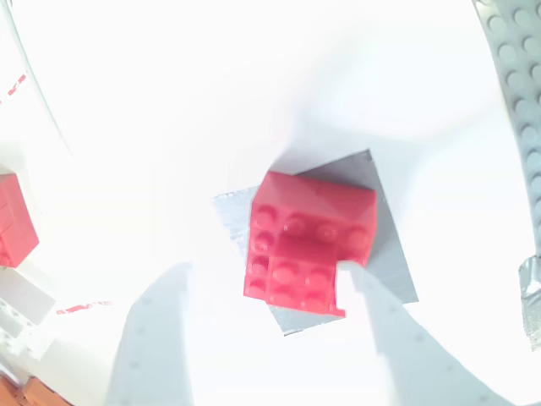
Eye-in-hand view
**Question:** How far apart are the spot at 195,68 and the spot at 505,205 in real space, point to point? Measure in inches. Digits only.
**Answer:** 4.0

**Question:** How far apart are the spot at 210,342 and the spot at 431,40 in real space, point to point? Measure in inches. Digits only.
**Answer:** 5.3

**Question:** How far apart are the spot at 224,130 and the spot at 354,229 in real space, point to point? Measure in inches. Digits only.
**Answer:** 1.8

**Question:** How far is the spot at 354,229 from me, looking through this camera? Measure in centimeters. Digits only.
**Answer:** 11.7

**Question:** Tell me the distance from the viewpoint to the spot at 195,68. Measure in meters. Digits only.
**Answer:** 0.124

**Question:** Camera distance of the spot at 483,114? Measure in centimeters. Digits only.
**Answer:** 11.8

